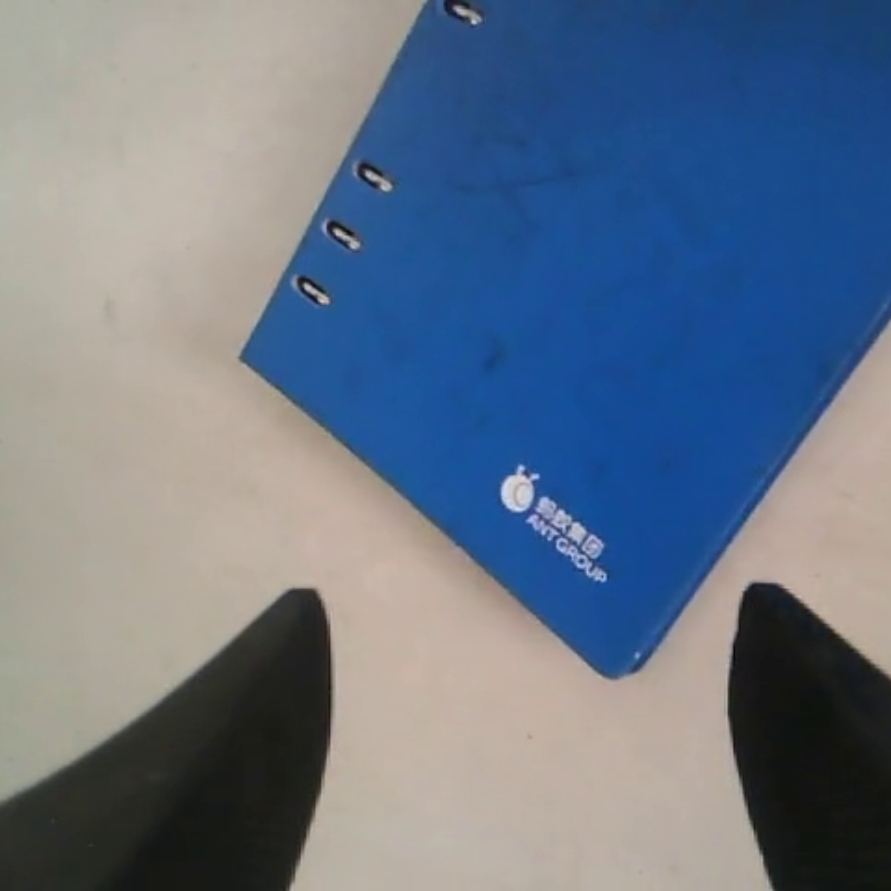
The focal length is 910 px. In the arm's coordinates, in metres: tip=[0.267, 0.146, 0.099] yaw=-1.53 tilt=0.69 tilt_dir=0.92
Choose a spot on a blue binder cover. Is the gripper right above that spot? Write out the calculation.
Blue binder cover: at (613, 240)
Spot straight below the gripper: (773, 574)
Gap right in the image ~ -0.037 m
Gap up in the image ~ 0.080 m
Image right, in the arm's axes = (cos(yaw), sin(yaw)) = (cos(-1.53), sin(-1.53)) = (0.041, -0.999)
Image up, in the arm's axes = (-sin(yaw), cos(yaw)) = (0.999, 0.041)
Move = gap right * image right + gap up * image up = -0.037 * (0.041, -0.999) + 0.080 * (0.999, 0.041) = (0.078, 0.040) m
New position = tip + move = (0.267, 0.146) + (0.078, 0.040) = (0.345, 0.186) m
Length of the move = sqrt(0.078**2 + 0.040**2) = 0.088 m
Lined up (within 0.02 m)? 0.088 >= 0.02, so no
